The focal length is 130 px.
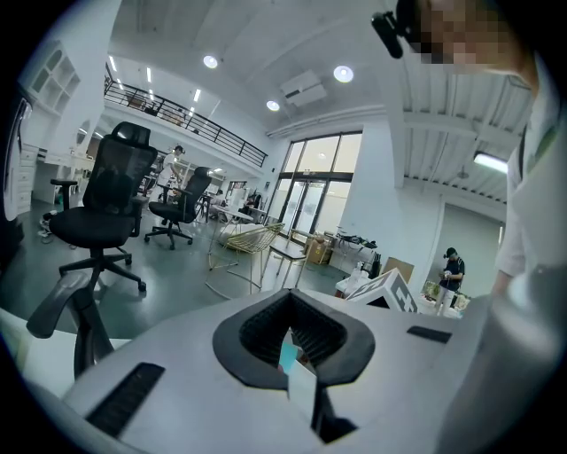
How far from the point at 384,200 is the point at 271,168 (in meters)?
4.447

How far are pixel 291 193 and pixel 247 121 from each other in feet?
12.832

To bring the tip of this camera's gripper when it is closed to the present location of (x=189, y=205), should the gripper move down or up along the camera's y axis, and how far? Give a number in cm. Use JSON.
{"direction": "up", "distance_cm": 29.3}

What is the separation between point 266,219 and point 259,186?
1.625m

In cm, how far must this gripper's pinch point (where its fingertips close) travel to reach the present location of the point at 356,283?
85.0

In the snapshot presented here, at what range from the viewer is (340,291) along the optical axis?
2.613 feet

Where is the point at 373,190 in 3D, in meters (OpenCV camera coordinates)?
(2.127, -0.846, 2.820)

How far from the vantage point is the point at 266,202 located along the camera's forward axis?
5269 millimetres

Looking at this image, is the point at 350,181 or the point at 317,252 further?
the point at 350,181

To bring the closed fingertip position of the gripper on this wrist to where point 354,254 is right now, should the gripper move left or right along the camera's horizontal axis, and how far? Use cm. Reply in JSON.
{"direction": "right", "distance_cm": 150.5}

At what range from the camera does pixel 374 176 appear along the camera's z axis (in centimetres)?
283.3

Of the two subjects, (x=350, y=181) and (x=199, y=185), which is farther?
(x=350, y=181)

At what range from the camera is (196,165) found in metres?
5.513

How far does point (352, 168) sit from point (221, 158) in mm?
4561

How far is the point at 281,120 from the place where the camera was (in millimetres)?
4893

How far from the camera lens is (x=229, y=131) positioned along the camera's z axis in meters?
4.424

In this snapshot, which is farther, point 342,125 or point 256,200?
point 256,200

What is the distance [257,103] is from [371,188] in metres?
5.186

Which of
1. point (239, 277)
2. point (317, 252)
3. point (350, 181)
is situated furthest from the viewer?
point (350, 181)

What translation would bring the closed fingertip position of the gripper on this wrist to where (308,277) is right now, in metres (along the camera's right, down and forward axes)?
(0.375, 0.786, 1.948)

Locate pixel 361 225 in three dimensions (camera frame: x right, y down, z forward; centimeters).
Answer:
(180.8, 0.9, 292.9)

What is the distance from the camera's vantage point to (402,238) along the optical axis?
2277mm

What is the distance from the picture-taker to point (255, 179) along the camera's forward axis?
6.107 metres

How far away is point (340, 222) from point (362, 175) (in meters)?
1.360

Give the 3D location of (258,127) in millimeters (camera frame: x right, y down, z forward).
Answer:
(-1234, -4524, 5284)

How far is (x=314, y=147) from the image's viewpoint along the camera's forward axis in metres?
4.530

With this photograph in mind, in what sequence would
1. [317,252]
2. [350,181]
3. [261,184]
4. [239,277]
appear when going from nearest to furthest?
[239,277] → [317,252] → [350,181] → [261,184]
